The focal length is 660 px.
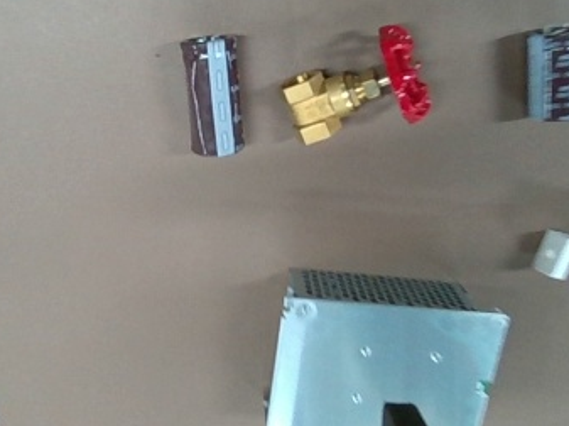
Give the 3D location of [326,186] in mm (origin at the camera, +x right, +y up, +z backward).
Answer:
(24, 16, -391)

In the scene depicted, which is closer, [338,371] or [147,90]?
[147,90]

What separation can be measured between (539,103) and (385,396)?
0.619 feet

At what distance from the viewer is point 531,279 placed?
16.67 inches

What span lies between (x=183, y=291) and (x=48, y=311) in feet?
0.286

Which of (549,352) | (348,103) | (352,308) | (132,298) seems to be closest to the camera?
(348,103)

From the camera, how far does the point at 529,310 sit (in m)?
0.431

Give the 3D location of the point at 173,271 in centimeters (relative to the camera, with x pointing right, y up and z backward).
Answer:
(-6.9, -3.6, -40.2)

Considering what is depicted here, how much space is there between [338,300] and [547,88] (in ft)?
0.523

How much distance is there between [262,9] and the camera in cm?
35.2

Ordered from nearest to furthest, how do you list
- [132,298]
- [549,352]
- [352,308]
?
[352,308]
[132,298]
[549,352]

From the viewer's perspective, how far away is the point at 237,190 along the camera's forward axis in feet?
1.270

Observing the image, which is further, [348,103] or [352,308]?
[352,308]

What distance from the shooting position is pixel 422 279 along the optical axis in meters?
0.418

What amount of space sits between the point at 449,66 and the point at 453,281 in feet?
0.439

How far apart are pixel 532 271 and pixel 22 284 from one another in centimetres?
31.8

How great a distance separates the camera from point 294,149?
0.381 m

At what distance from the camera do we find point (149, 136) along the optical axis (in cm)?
37.1

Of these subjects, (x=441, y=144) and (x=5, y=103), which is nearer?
(x=5, y=103)

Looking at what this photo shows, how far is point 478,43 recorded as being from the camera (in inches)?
14.50

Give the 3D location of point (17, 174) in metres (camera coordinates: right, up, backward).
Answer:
(-0.157, 0.022, -0.372)

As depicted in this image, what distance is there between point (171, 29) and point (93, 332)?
19.6cm

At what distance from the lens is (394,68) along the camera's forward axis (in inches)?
13.42
